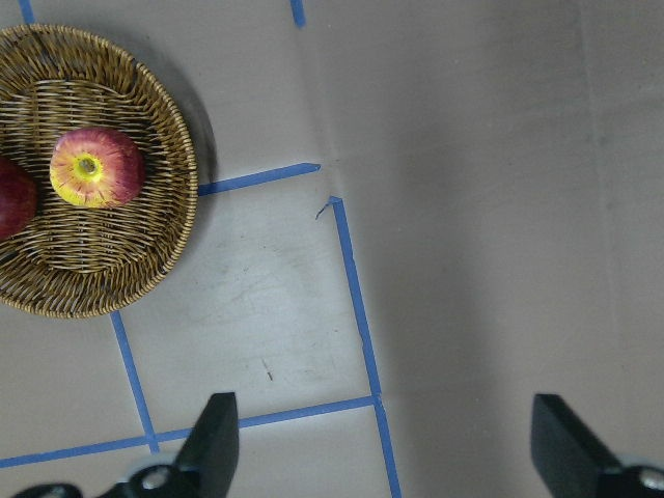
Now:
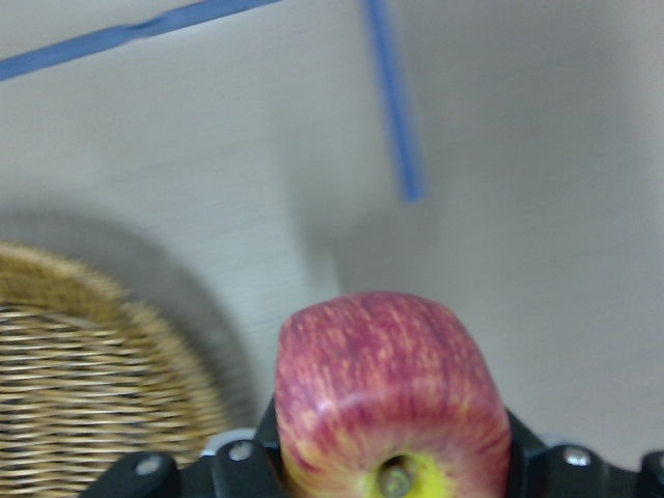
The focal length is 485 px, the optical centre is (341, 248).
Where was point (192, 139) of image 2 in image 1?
out of view
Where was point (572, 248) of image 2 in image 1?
[383, 54]
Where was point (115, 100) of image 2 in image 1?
out of view
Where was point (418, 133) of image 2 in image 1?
out of view
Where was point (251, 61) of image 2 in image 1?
out of view
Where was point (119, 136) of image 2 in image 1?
out of view
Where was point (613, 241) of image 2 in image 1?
[409, 51]
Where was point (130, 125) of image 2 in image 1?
out of view
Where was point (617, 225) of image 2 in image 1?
[411, 41]
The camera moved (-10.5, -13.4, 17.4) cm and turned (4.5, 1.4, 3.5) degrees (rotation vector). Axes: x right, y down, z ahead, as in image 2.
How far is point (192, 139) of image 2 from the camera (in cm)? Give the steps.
Match in image 1: out of view, so can't triangulate
Estimated depth ≈ 24.7 cm
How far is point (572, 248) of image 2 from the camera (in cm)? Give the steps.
Match in image 1: (383, 54)
Lens distortion: small
Corrected for the turn = (383, 54) rotated by (-4.5, -1.4, -3.5) degrees = (360, 95)
Shift in x = 360 − 572 = -212 px
Pixels from centre = 360 − 341 = 19 px
Depth = (focal length × move right − pixels from centre × move ahead) ÷ shift = (485 × (-10.5) − 19 × 17.4) ÷ (-212) = (-5092.5 − 330.6) ÷ (-212) = -5423.1 ÷ (-212) = 25.6 cm
